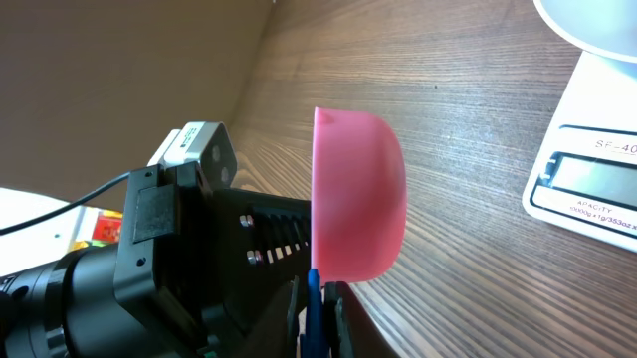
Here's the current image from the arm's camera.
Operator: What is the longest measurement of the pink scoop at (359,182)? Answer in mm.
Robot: Around 66 mm.
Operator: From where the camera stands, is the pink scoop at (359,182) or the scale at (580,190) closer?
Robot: The pink scoop.
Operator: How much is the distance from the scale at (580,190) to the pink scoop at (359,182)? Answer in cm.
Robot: Around 16.5 cm.
